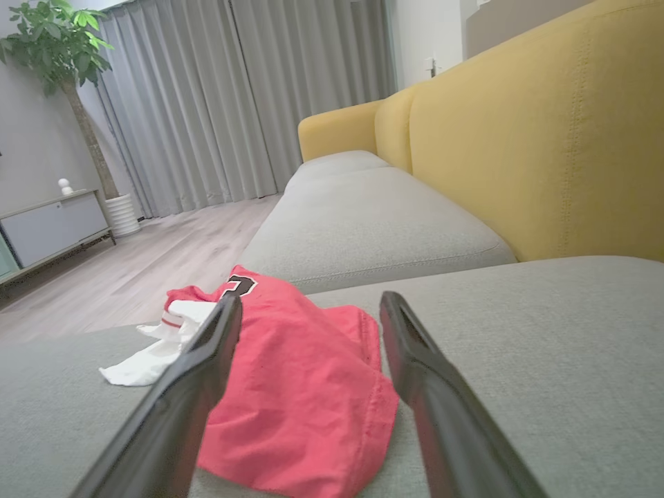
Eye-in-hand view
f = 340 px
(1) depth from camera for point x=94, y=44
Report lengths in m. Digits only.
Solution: 2.75
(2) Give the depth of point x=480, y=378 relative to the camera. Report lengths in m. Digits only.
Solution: 0.25
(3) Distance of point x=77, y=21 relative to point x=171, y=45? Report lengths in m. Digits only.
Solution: 0.83
